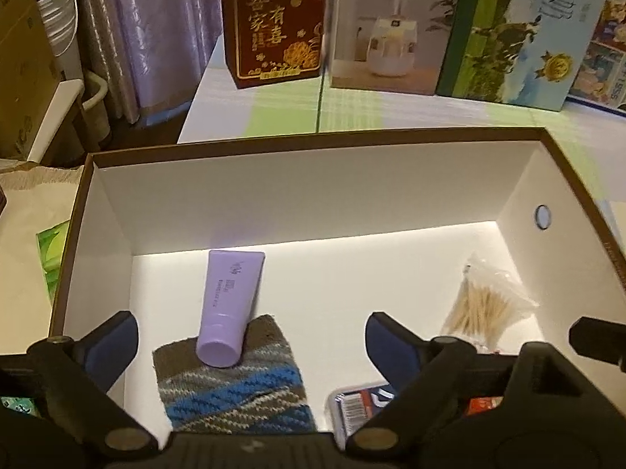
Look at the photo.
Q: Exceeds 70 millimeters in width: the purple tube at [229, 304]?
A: no
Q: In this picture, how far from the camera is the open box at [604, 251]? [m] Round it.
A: 0.21 meters
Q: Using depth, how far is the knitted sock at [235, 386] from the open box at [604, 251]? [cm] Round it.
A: 26 centimeters
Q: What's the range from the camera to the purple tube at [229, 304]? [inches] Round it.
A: 11 inches
